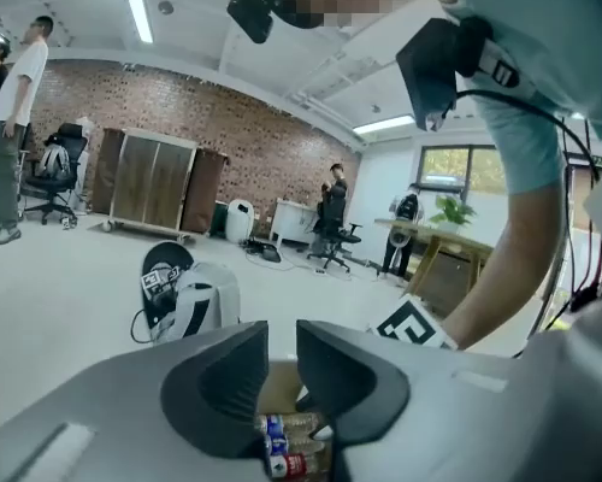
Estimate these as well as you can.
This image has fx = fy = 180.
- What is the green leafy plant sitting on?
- The plant is on a table near the window.
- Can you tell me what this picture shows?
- It shows a wide-angle view past a gripper's dark jaws into a bright room where several people are standing around.
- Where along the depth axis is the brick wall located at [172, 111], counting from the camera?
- That's 215 cm.
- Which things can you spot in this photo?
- I can see a gripper, plastic bottles, people, office chairs, tables, a plant, a brick wall and black-and-white square markers.
